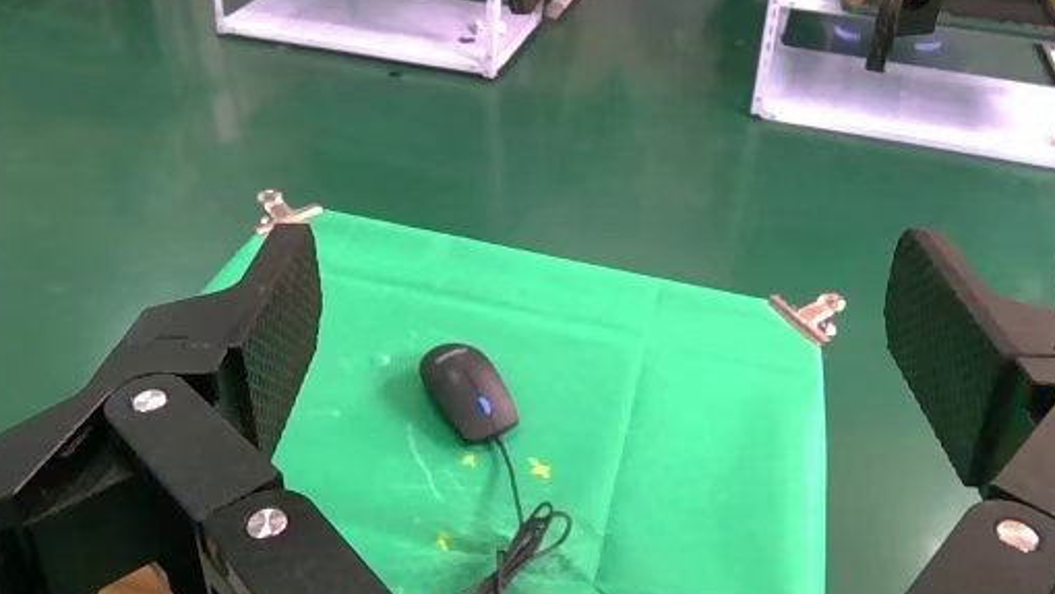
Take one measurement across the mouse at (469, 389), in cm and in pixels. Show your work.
Real size: about 5.3 cm
Opposite edges: (438, 407), (498, 374)
Apparent size = sqrt((498 - 438)^2 + (407 - 374)^2) = 68 px
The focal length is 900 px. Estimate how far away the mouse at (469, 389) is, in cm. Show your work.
Distance from the camera = focal length * real size / apparent size = 900 * 5.3 / 68 = 70.1 cm
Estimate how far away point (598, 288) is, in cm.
86.6
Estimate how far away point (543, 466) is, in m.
0.69
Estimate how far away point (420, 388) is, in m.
0.75
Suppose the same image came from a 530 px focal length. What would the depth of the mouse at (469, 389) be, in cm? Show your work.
Distance from the camera = focal length * real size / apparent size = 530 * 5.3 / 68 = 41.3 cm
